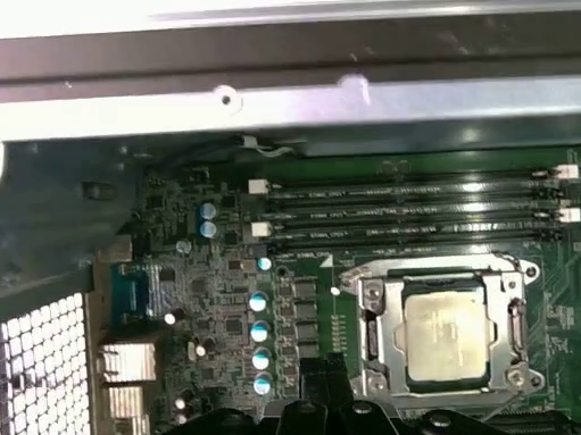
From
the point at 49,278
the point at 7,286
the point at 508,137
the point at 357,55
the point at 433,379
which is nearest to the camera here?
the point at 357,55

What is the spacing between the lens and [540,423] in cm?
22.6

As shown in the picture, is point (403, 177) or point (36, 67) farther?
point (403, 177)

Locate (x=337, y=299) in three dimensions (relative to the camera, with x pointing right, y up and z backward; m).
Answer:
(0.024, -0.041, -0.229)

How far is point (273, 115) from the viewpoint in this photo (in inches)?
3.15

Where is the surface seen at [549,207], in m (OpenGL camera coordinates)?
(0.128, 0.005, -0.219)

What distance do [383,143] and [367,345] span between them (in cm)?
10.0

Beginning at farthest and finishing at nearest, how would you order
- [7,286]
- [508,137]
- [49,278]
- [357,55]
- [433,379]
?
[433,379] > [508,137] > [49,278] > [7,286] > [357,55]

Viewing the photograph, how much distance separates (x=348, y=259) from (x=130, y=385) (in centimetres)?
11.7

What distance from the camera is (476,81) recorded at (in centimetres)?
7.9

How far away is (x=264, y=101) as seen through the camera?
0.080 m

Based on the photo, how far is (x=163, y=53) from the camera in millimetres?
79

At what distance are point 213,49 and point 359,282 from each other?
166 millimetres

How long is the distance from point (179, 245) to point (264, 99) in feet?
0.527

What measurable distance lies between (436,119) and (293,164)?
5.84 inches

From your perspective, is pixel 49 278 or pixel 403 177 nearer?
pixel 49 278

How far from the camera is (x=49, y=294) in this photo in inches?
6.61

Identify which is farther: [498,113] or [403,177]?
[403,177]

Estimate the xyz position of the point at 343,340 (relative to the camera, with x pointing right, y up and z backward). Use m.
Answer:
(0.027, -0.062, -0.230)

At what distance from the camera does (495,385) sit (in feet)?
0.733

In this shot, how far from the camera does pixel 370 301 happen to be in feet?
0.735

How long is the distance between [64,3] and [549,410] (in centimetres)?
34.1

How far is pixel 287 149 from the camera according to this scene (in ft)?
0.691
